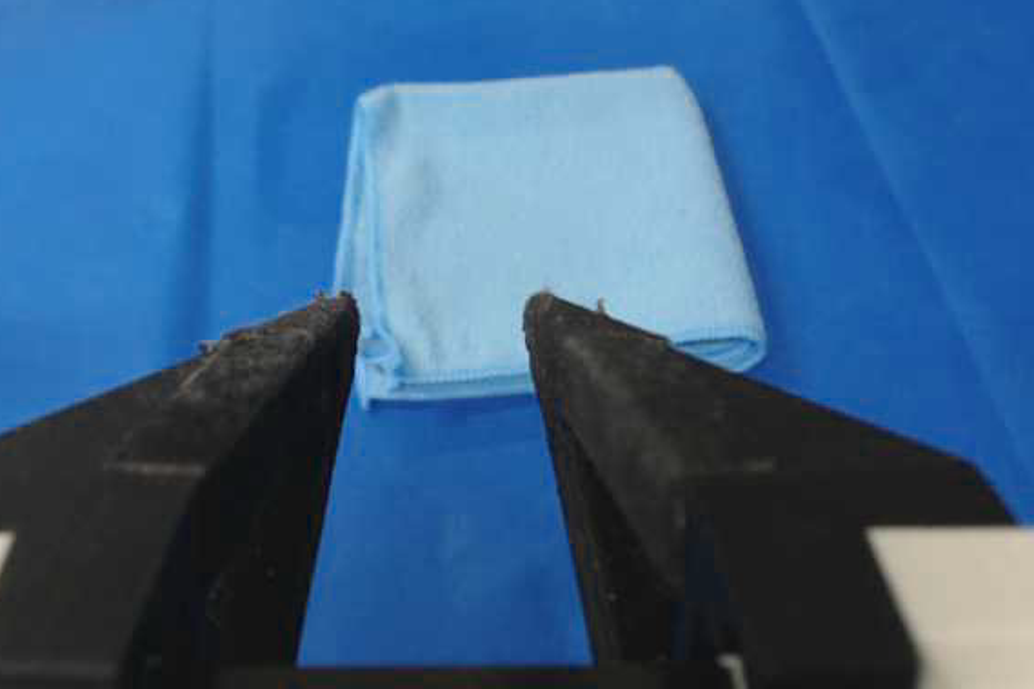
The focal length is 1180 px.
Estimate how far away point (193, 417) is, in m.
0.101
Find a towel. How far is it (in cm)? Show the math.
Position in the image: (549, 228)
Edge pixels: (337, 248), (734, 220)
Size in pixels = √((734 - 337)² + (248 - 220)²) = 398 px
Actual size ≈ 15.1 cm
Distance from the camera = focal length · actual size / size in pixels = 1180 · 15.1 / 398 = 44.8 cm
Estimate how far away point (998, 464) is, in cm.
38.6
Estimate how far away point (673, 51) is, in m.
0.535
